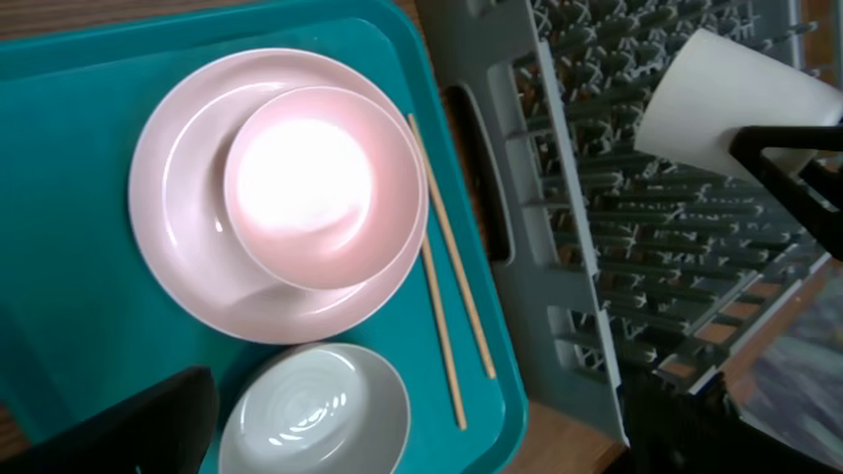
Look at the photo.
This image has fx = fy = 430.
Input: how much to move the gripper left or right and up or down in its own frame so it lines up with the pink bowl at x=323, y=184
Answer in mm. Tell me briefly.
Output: Shift 67 millimetres to the left and 23 millimetres down.
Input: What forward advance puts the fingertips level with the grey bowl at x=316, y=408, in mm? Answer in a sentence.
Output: Moving straight along its axis, the tool tip reaches the level of the grey bowl at x=316, y=408 after 149 millimetres.
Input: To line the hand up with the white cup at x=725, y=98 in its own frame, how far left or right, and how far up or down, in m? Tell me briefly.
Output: Move 0.169 metres to the right and 0.038 metres up.
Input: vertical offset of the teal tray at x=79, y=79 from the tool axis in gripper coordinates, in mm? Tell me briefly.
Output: Go 48 millimetres up.
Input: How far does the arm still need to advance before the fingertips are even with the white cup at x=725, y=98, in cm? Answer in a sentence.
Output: In the pointing direction, the distance still to close between the jaws and the white cup at x=725, y=98 is 17.6 centimetres.
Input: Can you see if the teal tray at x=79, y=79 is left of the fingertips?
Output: Yes.
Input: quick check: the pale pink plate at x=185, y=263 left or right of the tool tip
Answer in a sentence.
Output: Relative to the gripper, the pale pink plate at x=185, y=263 is on the left.
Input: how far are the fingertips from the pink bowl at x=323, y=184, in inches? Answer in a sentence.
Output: Measured at the fingertips, my distance to the pink bowl at x=323, y=184 is 8.6 inches.
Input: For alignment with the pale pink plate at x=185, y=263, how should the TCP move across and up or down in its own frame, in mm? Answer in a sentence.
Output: It's 138 millimetres to the left and 51 millimetres down in the gripper's frame.
